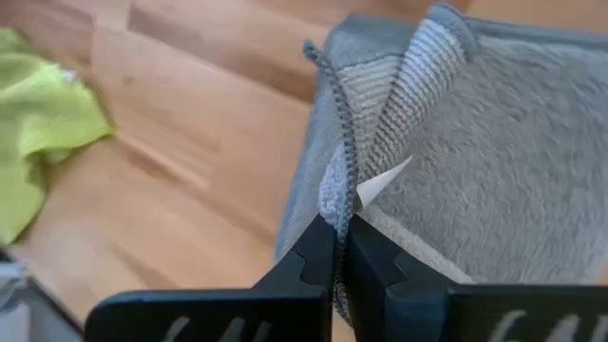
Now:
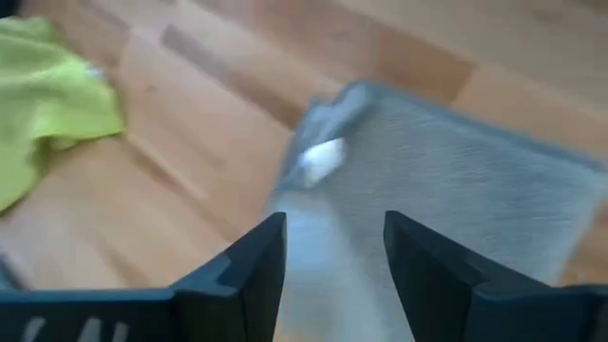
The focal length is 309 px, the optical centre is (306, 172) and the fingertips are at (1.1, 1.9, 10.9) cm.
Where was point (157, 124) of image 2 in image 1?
[143, 117]
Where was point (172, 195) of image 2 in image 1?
[174, 189]
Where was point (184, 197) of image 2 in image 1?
[187, 189]
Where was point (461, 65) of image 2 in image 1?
out of view
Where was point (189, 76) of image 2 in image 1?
[164, 58]
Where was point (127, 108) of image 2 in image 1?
[110, 107]
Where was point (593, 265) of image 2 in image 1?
out of view
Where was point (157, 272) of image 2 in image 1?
[177, 271]
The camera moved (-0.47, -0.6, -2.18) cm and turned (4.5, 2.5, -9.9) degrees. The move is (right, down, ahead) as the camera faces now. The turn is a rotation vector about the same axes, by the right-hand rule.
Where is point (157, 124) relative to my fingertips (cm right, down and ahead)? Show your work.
Match in image 1: (143, 117)
Lens distortion: small
Without the rotation = (143, 117) rotated by (-4.5, -2.5, 9.9) degrees = (138, 112)
Shift in x = 138 − 157 = -19 px
Pixels from centre = 138 − 306 = -168 px
Depth = (focal length × move right − pixels from centre × move ahead) ÷ shift = (309 × (-0.47) − (-168) × (-2.18)) ÷ (-19) = (-145.23 − 366.24) ÷ (-19) = -511.47 ÷ (-19) = 26.9 cm
Right of the camera = (x − centre x) × depth ÷ focal length = (157 − 306) × 26.9 ÷ 309 = -13.0 cm
Down from the camera = (y − centre y) × depth ÷ focal length = (124 − 172) × 26.9 ÷ 309 = -4.2 cm
Offset = (right, down, depth) − fingertips = (-13.0, -4.2, 26.9) − (1.1, 1.9, 10.9) = (-14.1, -6.1, 16.0) cm
Between the fingers? no
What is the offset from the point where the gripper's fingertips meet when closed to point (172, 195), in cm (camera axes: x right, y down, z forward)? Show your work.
Match in image 1: (174, 189)
Lens distortion: small
Without the rotation = (174, 189) rotated by (-4.5, -2.5, 9.9) degrees = (154, 189)
Shift in x = 154 − 172 = -18 px
Pixels from centre = 154 − 306 = -152 px
Depth = (focal length × move right − pixels from centre × move ahead) ÷ shift = (309 × (-0.47) − (-152) × (-2.18)) ÷ (-18) = (-145.23 − 331.36) ÷ (-18) = -476.59 ÷ (-18) = 26.5 cm
Right of the camera = (x − centre x) × depth ÷ focal length = (172 − 306) × 26.5 ÷ 309 = -11.5 cm
Down from the camera = (y − centre y) × depth ÷ focal length = (195 − 172) × 26.5 ÷ 309 = 2.0 cm
Offset = (right, down, depth) − fingertips = (-11.5, 2.0, 26.5) − (1.1, 1.9, 10.9) = (-12.6, 0.1, 15.6) cm
Between the fingers? no
